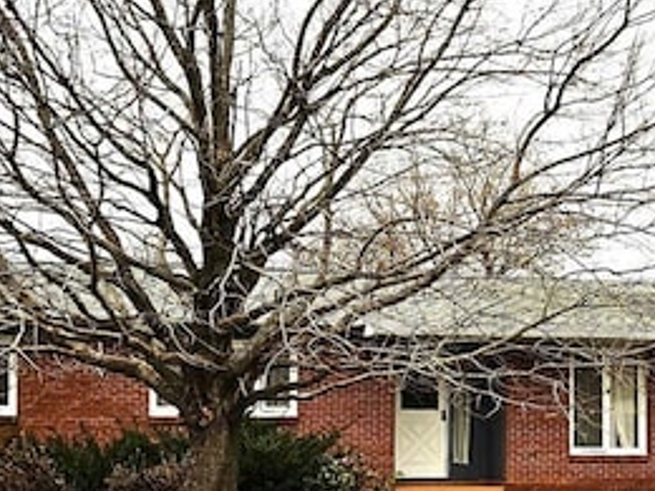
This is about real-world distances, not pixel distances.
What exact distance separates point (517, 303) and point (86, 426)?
716cm

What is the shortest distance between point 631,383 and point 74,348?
17355 millimetres

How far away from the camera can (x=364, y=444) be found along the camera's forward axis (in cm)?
3226

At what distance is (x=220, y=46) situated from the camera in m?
17.3

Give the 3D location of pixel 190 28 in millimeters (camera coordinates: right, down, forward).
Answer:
(-1163, -1837, 16923)

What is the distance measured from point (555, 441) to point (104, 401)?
24.1 ft

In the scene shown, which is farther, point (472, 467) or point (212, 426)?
point (472, 467)

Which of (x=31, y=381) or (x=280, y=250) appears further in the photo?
(x=31, y=381)

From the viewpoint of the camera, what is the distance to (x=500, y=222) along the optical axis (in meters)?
16.0

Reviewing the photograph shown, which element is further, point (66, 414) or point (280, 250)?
point (66, 414)

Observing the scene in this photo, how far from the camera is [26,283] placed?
1729 centimetres

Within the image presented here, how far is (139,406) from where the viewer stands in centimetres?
3228

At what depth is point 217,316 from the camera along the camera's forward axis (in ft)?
56.9

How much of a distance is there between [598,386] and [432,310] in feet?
12.6

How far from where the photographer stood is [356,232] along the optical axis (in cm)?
1683

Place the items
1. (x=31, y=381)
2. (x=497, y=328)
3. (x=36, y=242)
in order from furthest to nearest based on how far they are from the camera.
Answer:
1. (x=31, y=381)
2. (x=497, y=328)
3. (x=36, y=242)

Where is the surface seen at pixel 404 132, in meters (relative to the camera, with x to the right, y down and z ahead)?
(0.64, -0.94, 16.48)

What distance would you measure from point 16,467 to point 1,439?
7.33 feet

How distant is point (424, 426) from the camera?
3382 cm

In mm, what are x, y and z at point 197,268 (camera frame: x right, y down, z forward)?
(-1121, 195, 17375)

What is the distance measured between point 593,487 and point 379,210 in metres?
15.1

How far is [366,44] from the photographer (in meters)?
16.7

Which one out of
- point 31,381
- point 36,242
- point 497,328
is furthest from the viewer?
point 31,381
